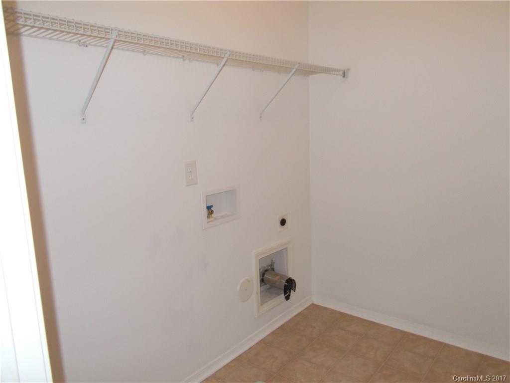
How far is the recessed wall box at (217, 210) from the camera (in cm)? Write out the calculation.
Opposite edges: (236, 187), (204, 228)
Physical span ≈ 29.8 cm
Apparent span = √((236 − 204)² + (228 − 187)²) = 52 px
Focal length ≈ 380 px
Depth = focal length × physical span / apparent span = 380 × 29.8 / 52 = 217.8 cm
